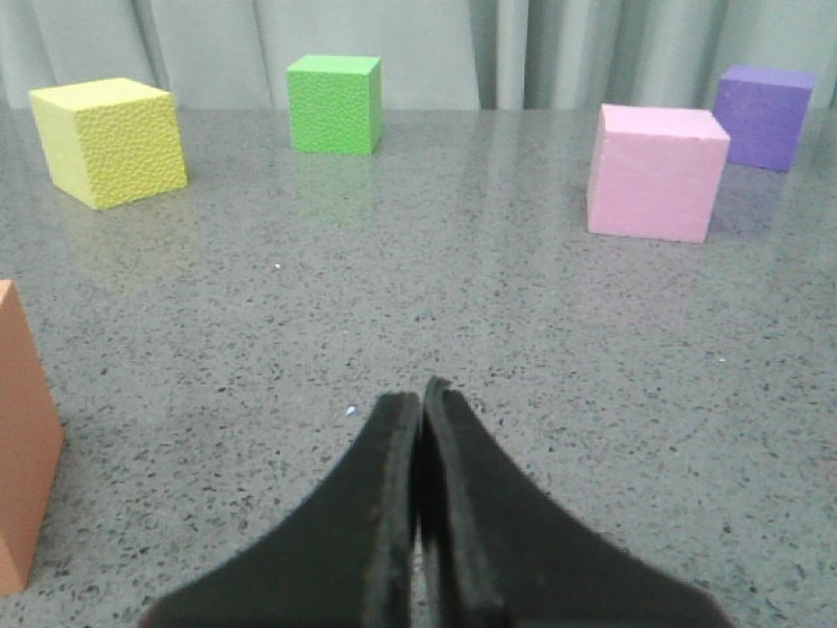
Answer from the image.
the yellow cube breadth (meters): 0.09
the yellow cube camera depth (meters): 0.37
